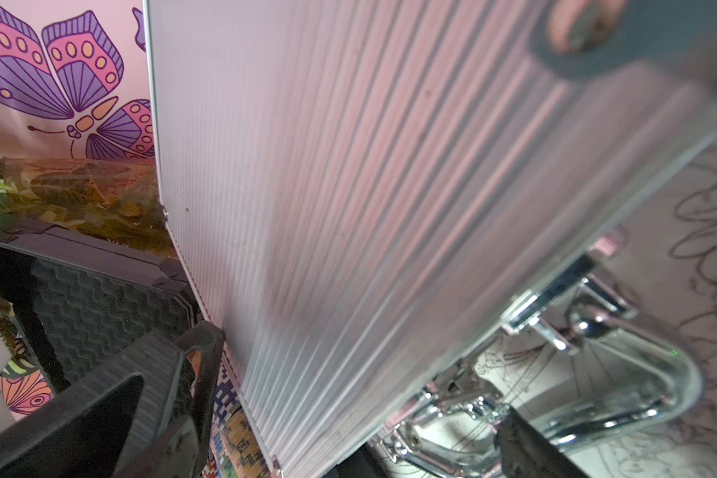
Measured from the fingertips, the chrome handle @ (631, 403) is 7.8 cm away.
